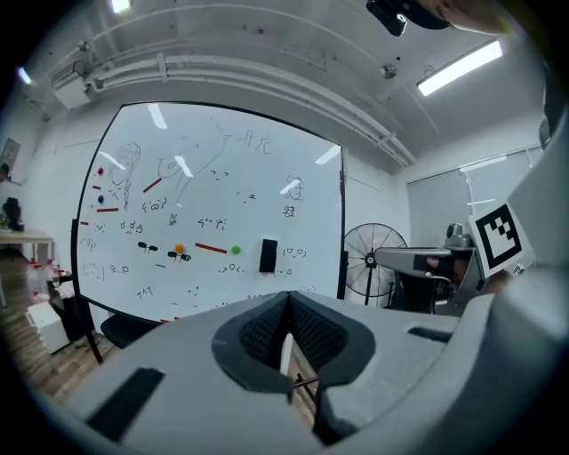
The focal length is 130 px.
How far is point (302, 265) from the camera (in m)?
0.516
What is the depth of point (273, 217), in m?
0.489
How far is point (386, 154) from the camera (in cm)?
210.2
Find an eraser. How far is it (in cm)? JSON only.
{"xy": [268, 254], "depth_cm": 44.2}
